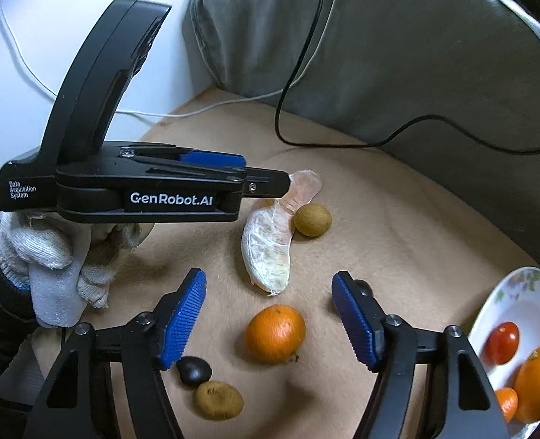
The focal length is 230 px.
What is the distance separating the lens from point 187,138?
0.882 ft

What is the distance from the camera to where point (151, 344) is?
6.1cm

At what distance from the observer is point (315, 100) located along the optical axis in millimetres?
230

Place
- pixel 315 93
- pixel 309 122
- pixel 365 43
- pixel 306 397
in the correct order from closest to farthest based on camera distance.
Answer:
1. pixel 306 397
2. pixel 365 43
3. pixel 315 93
4. pixel 309 122

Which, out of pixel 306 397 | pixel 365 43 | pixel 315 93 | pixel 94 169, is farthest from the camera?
pixel 315 93

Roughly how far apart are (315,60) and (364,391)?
28.2cm

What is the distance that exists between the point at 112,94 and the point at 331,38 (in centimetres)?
18.8

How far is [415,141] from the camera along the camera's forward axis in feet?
0.57

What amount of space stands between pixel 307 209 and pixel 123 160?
0.12 metres

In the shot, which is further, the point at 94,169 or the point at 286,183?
the point at 286,183

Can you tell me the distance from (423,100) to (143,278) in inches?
11.04

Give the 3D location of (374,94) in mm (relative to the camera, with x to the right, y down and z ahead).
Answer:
(96, -114, 173)

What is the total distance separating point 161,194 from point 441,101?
20.2 cm

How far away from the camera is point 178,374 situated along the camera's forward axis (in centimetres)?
12.6

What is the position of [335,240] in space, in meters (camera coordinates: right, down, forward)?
(0.049, 0.016, 0.168)

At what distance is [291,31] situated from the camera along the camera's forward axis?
0.571ft

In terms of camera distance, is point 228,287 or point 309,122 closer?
point 228,287

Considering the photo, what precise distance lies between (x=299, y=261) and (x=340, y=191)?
0.237 feet

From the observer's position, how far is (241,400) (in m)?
0.11

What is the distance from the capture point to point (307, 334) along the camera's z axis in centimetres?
13.5

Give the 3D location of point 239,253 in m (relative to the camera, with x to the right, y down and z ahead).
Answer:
(-0.023, 0.026, 0.174)

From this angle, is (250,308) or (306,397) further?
(250,308)

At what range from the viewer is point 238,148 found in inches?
9.49
